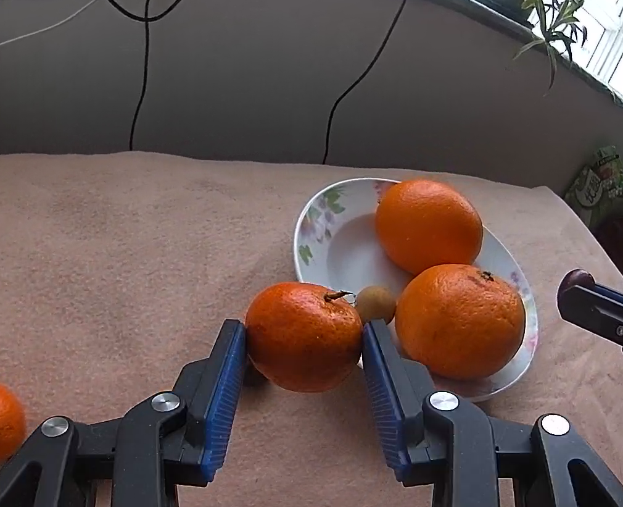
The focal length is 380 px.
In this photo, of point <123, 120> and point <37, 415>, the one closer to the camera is point <37, 415>.
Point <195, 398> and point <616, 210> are 98.4 cm apart.
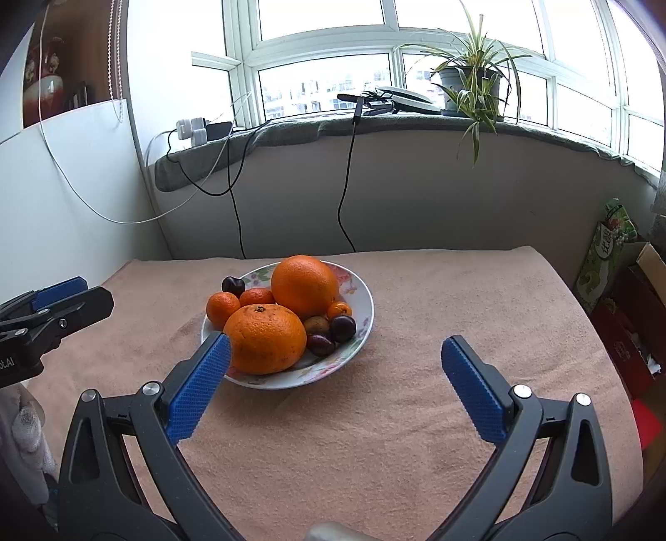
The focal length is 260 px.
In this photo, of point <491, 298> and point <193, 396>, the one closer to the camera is point <193, 396>.
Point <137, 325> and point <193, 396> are 33.1 cm apart.
